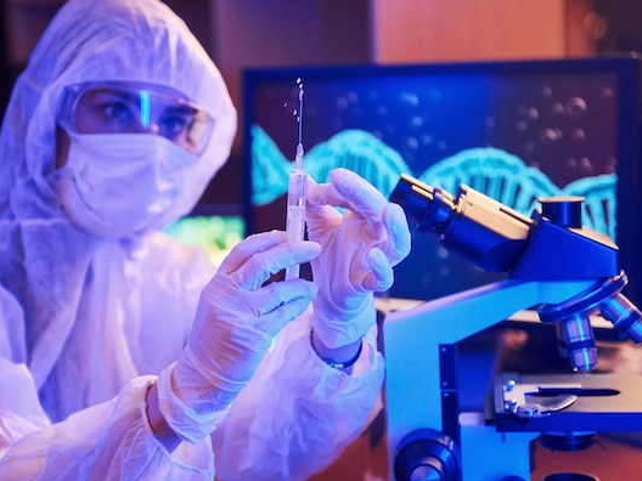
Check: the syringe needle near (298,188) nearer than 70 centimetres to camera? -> No.
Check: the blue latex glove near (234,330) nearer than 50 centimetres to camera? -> No.
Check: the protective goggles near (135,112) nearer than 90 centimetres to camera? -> No.
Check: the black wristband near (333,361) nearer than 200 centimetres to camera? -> Yes.
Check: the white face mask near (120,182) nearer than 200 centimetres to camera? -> Yes.
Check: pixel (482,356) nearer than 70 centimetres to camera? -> No.
